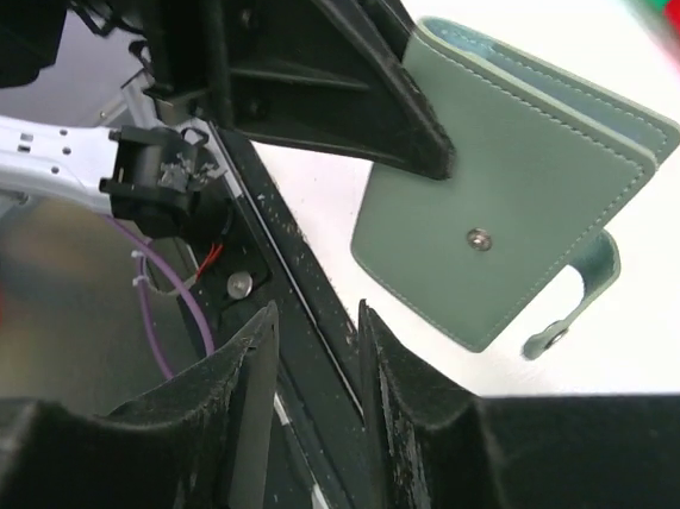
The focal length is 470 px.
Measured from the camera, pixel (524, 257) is 151 mm away.
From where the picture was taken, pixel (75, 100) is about 644 mm away.
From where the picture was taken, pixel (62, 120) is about 661 mm away.
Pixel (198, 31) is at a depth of 157 mm.
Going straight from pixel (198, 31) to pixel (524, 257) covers 132 mm.
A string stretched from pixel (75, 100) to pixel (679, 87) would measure 704 mm.
